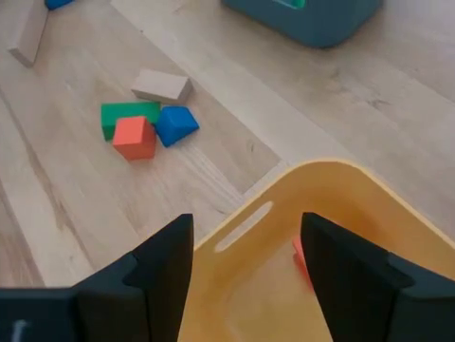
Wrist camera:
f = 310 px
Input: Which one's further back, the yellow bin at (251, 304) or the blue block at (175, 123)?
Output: The blue block
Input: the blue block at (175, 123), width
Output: 3.7 cm
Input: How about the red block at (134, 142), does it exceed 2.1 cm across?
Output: Yes
